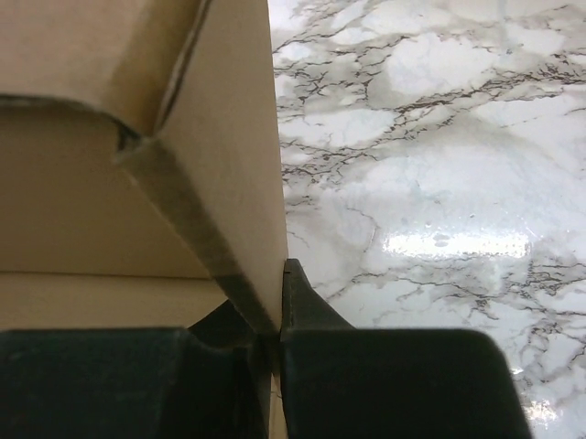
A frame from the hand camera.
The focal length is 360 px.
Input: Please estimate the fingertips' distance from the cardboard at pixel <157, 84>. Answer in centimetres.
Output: It's 11.3 cm.
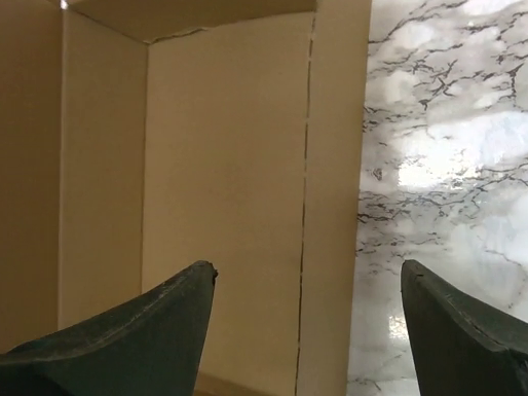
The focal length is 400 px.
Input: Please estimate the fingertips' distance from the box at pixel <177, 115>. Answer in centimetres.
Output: It's 19.3 cm.
